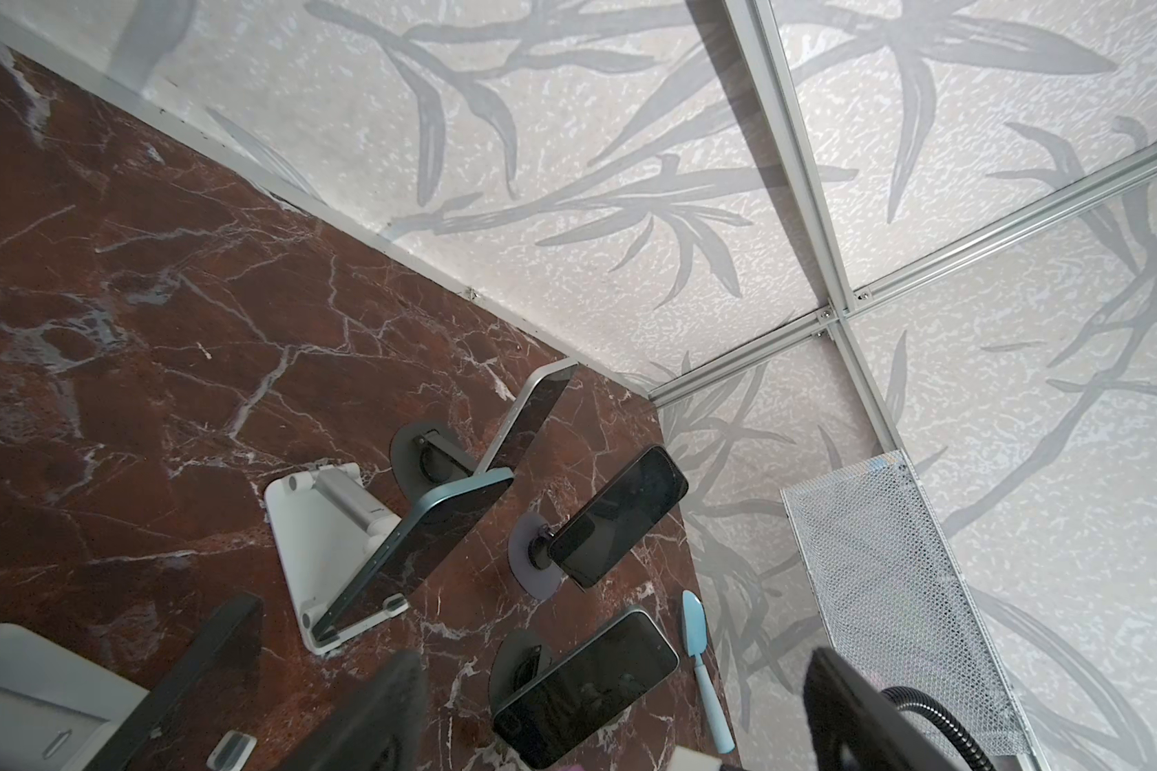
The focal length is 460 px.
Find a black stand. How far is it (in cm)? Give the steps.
Location: (523, 657)
Opposite edges: (489, 685), (540, 639)
Apparent size = sqrt((540 - 489)^2 + (685 - 639)^2) = 69 px
Actual size ≈ 6.4 cm
Distance from the camera = focal length * actual size / apparent size = 460 * 6.4 / 69 = 42.7 cm
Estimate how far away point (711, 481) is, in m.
0.902
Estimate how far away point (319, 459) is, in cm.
34.4
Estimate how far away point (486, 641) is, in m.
0.410
